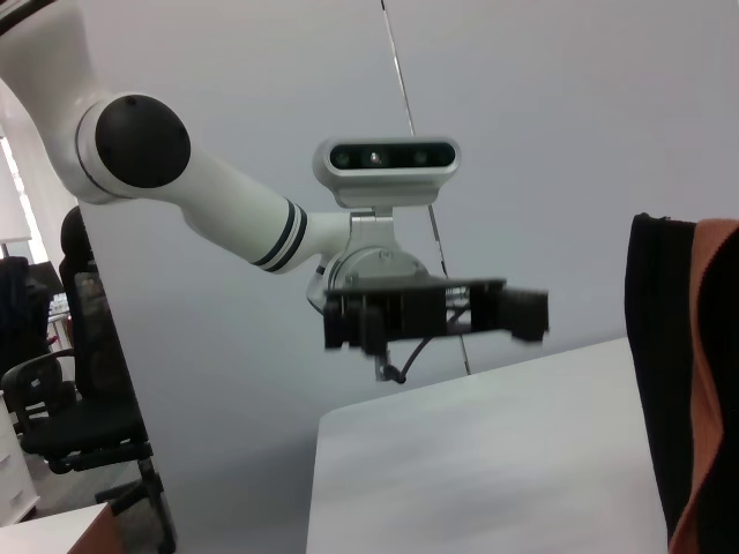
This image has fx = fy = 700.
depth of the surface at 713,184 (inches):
32.8
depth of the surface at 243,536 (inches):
36.3
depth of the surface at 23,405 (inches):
106.5
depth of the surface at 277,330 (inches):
34.4
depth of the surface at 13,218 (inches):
143.4
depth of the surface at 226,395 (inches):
35.0
